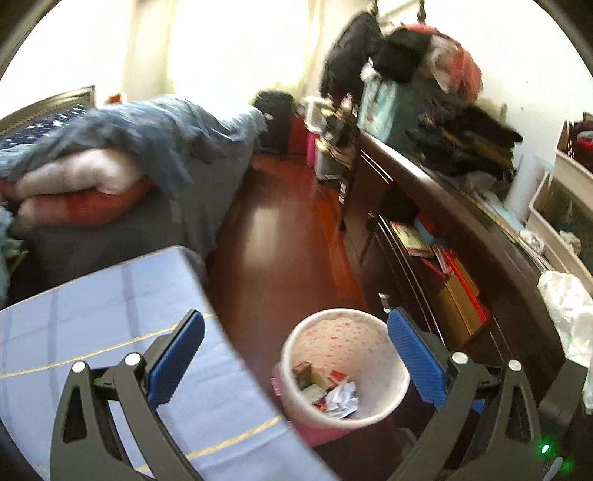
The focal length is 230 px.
In this picture, how far from the camera is point <367, 155>? (Unit: mm) Number only. -> 1035
Which of these two is further from the camera: point <353, 323>, point <240, 60>? -> point <240, 60>
Give a pixel on any trash, and its distance along the optical axis in mm. -> <326, 392>, 463 mm
